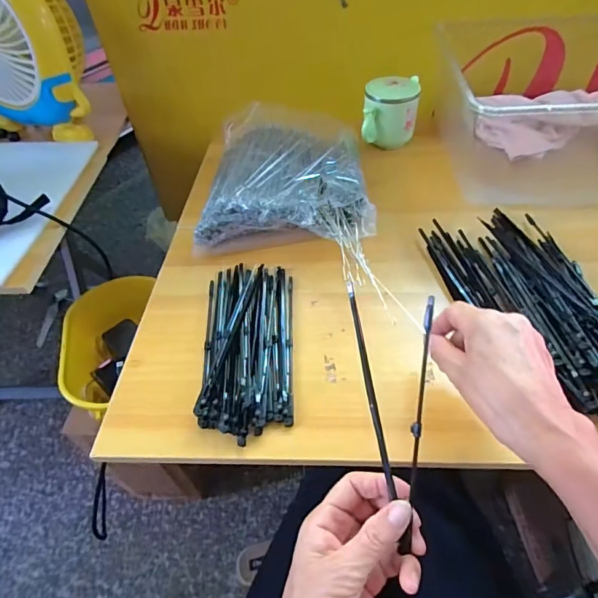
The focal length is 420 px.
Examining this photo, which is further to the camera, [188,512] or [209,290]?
[188,512]

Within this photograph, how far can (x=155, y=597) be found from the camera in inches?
28.90

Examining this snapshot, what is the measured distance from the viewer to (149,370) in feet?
1.343

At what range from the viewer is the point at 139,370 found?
1.344 feet

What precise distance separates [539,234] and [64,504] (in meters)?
0.953

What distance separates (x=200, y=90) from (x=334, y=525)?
72.6 centimetres

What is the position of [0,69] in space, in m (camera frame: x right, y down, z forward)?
(-0.456, -0.351, 0.646)

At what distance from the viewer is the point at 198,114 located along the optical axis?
0.778m

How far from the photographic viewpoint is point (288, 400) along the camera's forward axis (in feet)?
1.235

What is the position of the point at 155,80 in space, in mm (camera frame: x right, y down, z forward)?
(-244, -371, 713)

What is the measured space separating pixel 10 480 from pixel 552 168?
1139 millimetres

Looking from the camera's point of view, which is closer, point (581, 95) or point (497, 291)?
point (497, 291)

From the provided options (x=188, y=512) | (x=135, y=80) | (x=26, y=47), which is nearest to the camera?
(x=26, y=47)

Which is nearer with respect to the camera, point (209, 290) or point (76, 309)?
point (209, 290)

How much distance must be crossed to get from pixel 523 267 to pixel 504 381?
0.708 feet

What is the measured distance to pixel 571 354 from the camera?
1.203 ft

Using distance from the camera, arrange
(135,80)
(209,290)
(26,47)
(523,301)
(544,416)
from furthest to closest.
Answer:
(135,80) > (26,47) > (209,290) > (523,301) > (544,416)

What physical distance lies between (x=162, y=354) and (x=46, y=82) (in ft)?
1.667

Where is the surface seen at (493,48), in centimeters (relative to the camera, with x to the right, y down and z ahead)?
(29.9, -38.6, 63.6)

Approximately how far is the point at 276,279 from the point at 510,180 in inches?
14.15

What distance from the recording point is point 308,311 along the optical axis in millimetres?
444

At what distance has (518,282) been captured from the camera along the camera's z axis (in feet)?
1.401

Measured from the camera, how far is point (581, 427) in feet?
0.836
